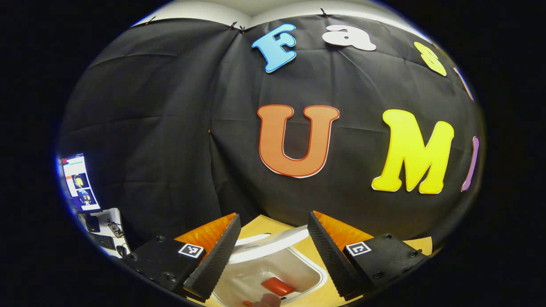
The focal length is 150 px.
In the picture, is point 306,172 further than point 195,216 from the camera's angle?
No

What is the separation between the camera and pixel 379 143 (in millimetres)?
354

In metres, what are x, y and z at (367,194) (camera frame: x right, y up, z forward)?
(0.314, -0.151, 0.379)

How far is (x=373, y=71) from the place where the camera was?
12.91 inches

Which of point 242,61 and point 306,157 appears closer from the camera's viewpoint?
point 306,157

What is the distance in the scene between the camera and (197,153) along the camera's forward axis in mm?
630

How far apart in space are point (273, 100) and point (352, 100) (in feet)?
0.981

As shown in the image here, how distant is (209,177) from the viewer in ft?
2.265

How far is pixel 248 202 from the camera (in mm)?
659

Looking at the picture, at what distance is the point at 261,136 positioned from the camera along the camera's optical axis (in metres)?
0.556

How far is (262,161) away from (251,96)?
1.056 ft

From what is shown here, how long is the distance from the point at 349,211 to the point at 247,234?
48.8cm

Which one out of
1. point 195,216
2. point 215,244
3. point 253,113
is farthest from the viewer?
point 195,216

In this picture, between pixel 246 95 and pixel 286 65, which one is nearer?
pixel 286 65

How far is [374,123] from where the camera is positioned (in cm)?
35.7

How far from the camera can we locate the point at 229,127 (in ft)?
1.998

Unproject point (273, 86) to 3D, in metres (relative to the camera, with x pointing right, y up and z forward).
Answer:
(0.002, 0.309, 0.523)

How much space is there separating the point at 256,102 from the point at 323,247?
58.8 cm

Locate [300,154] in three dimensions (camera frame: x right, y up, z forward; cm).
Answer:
(9.4, -0.5, 48.9)

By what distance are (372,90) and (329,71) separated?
7.08 inches

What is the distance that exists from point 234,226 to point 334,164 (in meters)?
0.398

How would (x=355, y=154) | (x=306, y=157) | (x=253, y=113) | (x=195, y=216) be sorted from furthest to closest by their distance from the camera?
(x=195, y=216) > (x=253, y=113) > (x=306, y=157) > (x=355, y=154)

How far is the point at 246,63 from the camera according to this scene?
565 millimetres
